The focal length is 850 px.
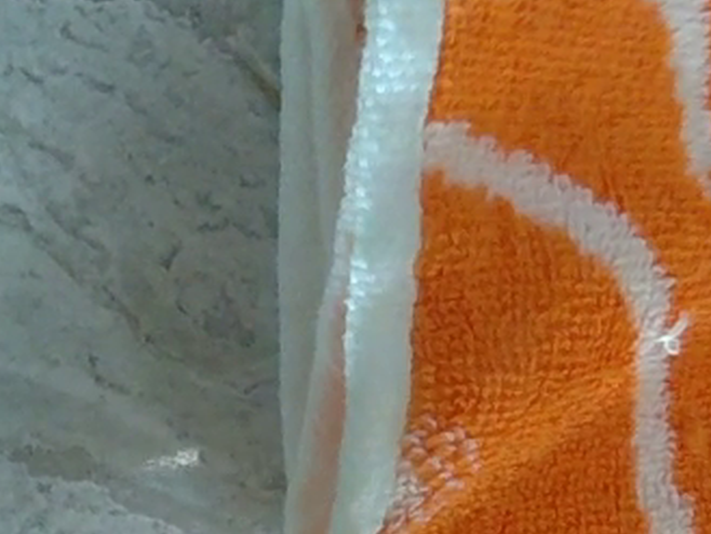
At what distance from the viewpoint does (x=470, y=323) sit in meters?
0.101

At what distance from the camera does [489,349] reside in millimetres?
101

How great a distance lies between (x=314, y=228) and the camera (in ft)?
0.358

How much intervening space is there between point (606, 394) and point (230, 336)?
50mm

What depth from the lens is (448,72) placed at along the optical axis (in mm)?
100

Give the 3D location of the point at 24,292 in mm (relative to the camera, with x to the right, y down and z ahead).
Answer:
(-42, 3, 105)

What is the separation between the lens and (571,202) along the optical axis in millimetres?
107

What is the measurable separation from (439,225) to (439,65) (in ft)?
0.060

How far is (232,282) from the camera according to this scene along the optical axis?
11.3 centimetres

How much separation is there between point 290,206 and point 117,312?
26 millimetres

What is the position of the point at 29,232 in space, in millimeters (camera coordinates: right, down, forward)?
(-40, -4, 104)

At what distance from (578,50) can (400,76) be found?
2.9 centimetres

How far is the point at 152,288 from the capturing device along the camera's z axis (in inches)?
4.34

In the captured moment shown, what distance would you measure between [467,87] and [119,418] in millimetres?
62

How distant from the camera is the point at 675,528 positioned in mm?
109

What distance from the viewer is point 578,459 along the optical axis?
0.107 metres

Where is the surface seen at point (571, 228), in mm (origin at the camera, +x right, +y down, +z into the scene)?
(26, -5, 106)
